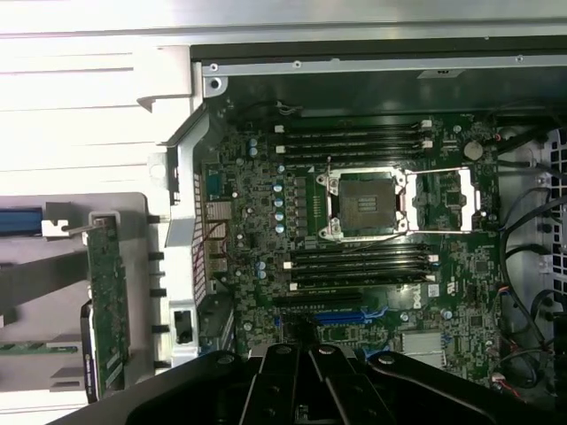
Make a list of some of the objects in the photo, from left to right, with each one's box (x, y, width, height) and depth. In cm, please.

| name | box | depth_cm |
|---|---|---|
| green circuit board card | [87, 216, 42, 183] | 31.5 |
| green computer motherboard | [201, 114, 299, 270] | 36.1 |
| black cable | [229, 99, 73, 25] | 32.5 |
| blue plastic part | [275, 306, 113, 21] | 36.1 |
| black cable | [497, 123, 64, 33] | 37.5 |
| black cable | [498, 160, 69, 22] | 37.9 |
| black cable | [500, 196, 67, 151] | 32.8 |
| black cable | [504, 355, 38, 35] | 36.0 |
| black cable | [506, 243, 45, 16] | 38.0 |
| black cable | [531, 289, 36, 32] | 36.0 |

